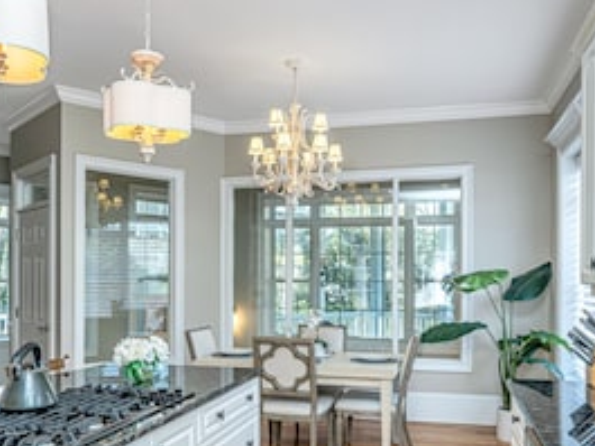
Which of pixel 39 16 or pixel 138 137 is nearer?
pixel 39 16

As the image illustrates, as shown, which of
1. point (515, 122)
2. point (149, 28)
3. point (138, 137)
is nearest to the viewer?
point (138, 137)

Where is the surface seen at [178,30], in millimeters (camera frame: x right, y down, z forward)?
(-758, -1210, 3958)

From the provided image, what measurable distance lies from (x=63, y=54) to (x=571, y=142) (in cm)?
382

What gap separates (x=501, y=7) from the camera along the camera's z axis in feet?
12.0

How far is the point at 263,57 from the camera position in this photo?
4.42m

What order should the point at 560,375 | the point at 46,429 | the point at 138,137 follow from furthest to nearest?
the point at 560,375, the point at 138,137, the point at 46,429

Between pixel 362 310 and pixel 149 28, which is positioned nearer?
pixel 149 28

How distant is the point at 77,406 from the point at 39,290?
3.87 m

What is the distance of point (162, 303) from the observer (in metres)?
5.80

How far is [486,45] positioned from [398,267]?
233 cm

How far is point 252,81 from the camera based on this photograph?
498cm

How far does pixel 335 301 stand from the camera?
603 cm

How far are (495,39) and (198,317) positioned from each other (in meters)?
3.65

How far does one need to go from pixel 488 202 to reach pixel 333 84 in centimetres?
185

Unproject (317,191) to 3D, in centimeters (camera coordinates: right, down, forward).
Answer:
(21, -30, 619)

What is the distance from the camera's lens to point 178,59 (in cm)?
450

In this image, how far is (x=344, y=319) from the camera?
19.6 feet

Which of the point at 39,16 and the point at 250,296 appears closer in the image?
the point at 39,16

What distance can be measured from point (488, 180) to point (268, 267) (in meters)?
2.34

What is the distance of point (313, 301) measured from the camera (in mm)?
6091

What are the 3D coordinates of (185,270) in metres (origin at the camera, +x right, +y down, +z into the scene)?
(-1.10, 0.48, 5.88)

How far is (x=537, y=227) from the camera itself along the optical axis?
548 centimetres
